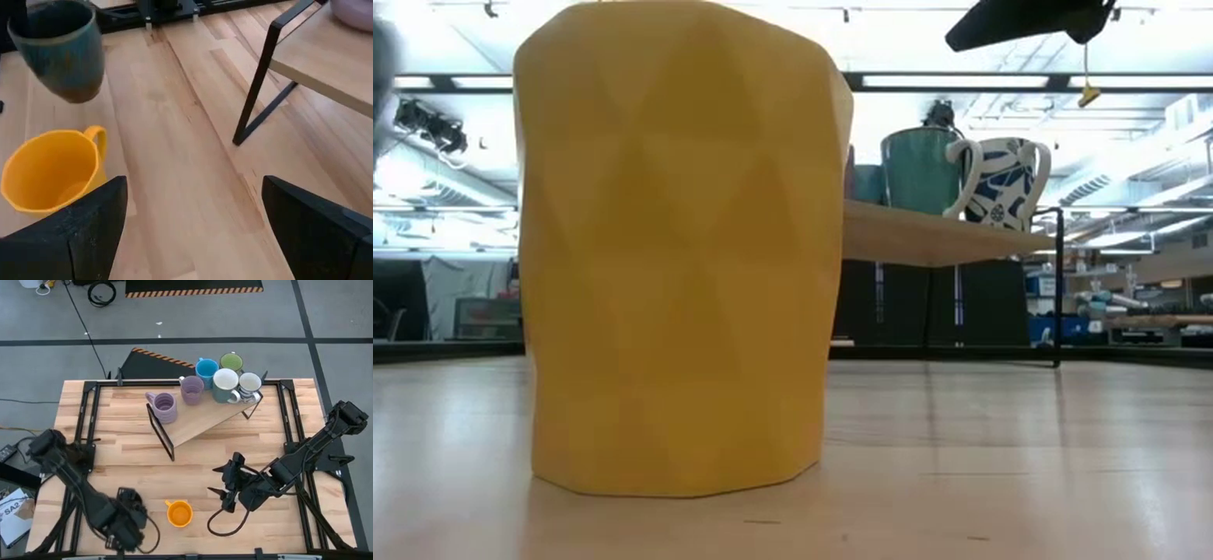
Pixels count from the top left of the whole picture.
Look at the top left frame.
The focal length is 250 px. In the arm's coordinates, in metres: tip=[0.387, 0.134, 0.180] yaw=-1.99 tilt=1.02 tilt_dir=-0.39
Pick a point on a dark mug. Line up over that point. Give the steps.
Dark mug: at (60, 46)
Where the gripper would land: (193, 273)
Error right in the picture ≈ -0.139 m
Error up in the picture ≈ 0.196 m
Picture right, in the arm's axes = (cos(yaw), sin(yaw)) = (cos(-1.99), sin(-1.99)) = (-0.407, -0.913)
Picture up, in the arm's axes = (-sin(yaw), cos(yaw)) = (0.913, -0.407)
Move = error right * picture right + error up * picture up = -0.139 * (-0.407, -0.913) + 0.196 * (0.913, -0.407) = (0.236, 0.047) m
Target = tip + move = (0.387, 0.134) + (0.236, 0.047) = (0.623, 0.181) m
Distance to move = sqrt(0.236^2 + 0.047^2) = 0.241 m
Already lined up (within 0.02 m)? 0.241 >= 0.02, so no
